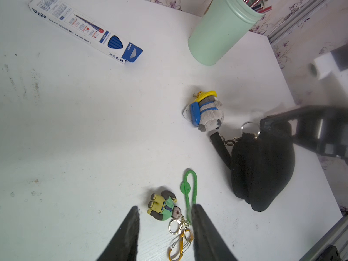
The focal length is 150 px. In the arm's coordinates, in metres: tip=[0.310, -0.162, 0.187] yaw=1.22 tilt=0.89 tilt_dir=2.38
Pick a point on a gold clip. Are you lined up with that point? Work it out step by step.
Gold clip: pixel (181, 240)
Where the gripper would land if lowered vertically: (121, 192)
Error right in the picture ≈ 0.108 m
Error up in the picture ≈ -0.075 m
Picture right, in the arm's axes = (cos(yaw), sin(yaw)) = (cos(1.22), sin(1.22)) = (0.344, 0.939)
Picture up, in the arm's axes = (-sin(yaw), cos(yaw)) = (-0.939, 0.344)
Move = error right × picture right + error up × picture up = 0.108 × (0.344, 0.939) + (-0.075) × (-0.939, 0.344) = (0.108, 0.076) m
New position = tip + move = (0.310, -0.162) + (0.108, 0.076) = (0.418, -0.086) m
Length of the move = √(0.108² + 0.076²) = 0.132 m
Lined up (within 0.02 m)? 0.132 ≥ 0.02, so no
